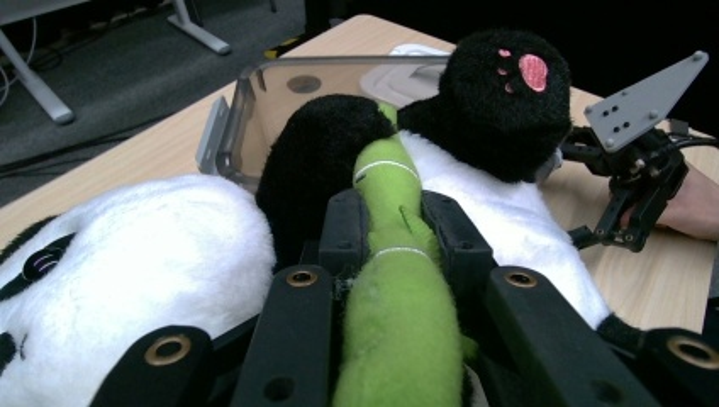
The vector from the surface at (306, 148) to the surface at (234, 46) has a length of 6 feet.
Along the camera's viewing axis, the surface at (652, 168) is 1 foot out.
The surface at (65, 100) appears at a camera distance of 5 feet.
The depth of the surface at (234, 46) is 6 feet.
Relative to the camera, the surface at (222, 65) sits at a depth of 6 feet.
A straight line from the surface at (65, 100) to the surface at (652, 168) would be 6 feet long.
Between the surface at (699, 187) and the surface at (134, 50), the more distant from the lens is the surface at (134, 50).
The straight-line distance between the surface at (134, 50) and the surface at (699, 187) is 7 feet.
